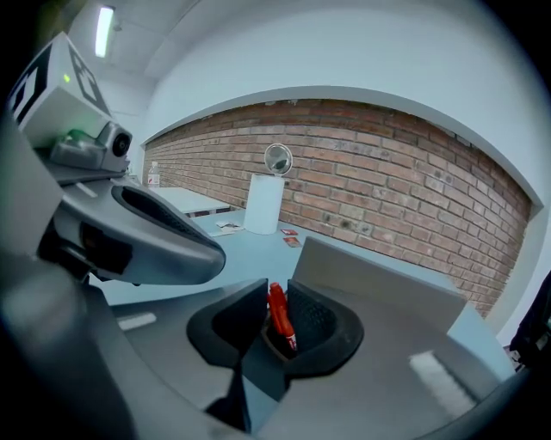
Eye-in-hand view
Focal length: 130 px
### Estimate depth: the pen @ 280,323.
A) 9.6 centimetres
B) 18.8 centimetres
A)

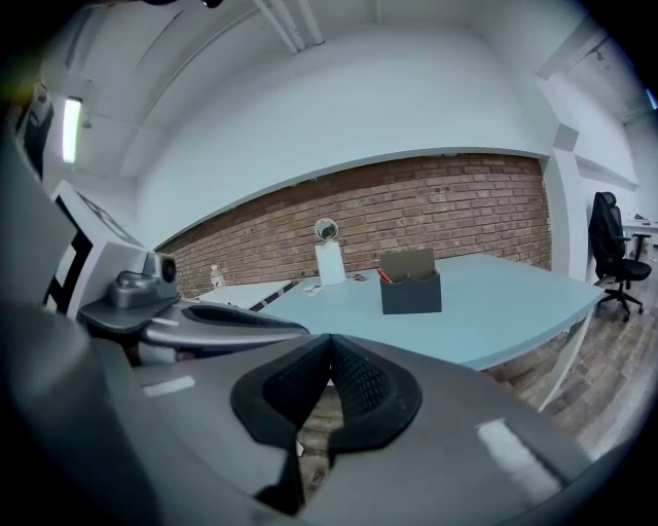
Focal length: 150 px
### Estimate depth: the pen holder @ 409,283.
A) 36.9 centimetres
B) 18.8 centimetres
A)

